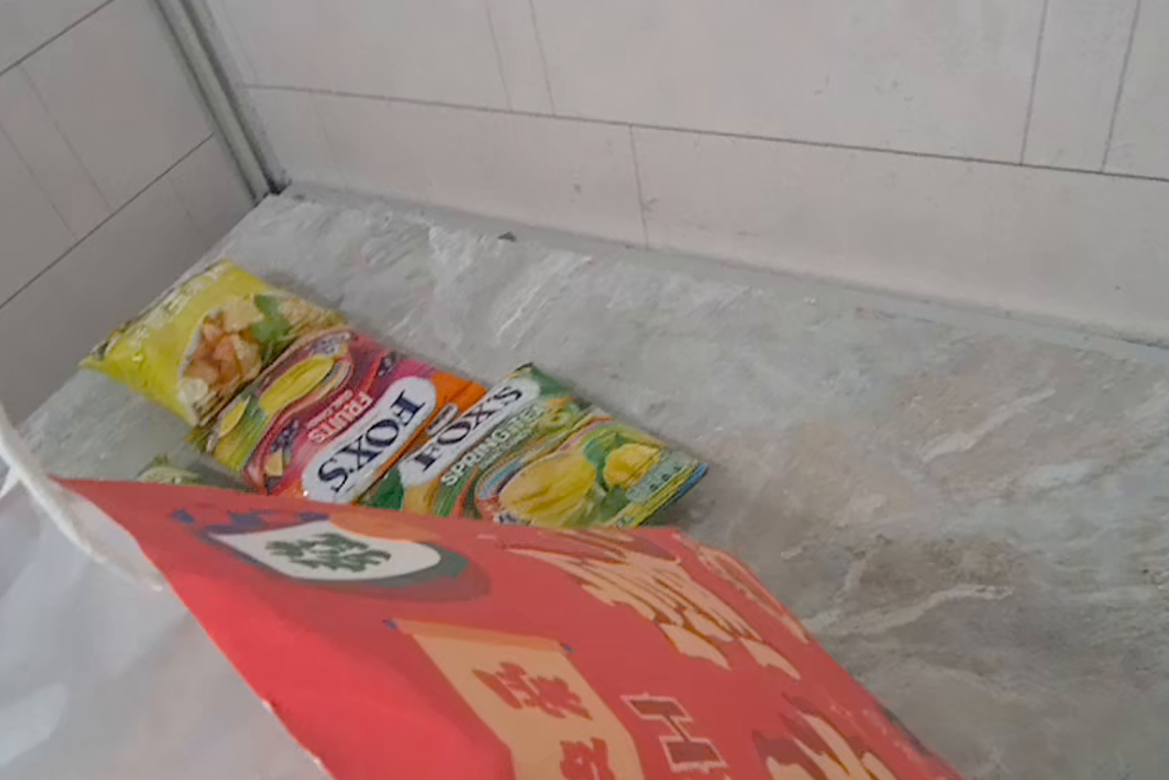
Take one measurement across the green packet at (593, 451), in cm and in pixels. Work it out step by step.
Real size ≈ 15.6 cm
Endpoints: (431, 433), (705, 465)
Size in pixels = √((705 - 431)² + (465 - 433)²) = 276 px
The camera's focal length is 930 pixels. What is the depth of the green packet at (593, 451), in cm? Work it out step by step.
Depth = focal length × real size / size in pixels = 930 × 15.6 / 276 = 52.6 cm
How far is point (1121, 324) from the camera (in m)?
0.51
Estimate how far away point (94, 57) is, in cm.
74.9
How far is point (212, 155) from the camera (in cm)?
85.1
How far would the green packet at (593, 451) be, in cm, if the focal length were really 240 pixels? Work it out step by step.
Depth = focal length × real size / size in pixels = 240 × 15.6 / 276 = 13.6 cm
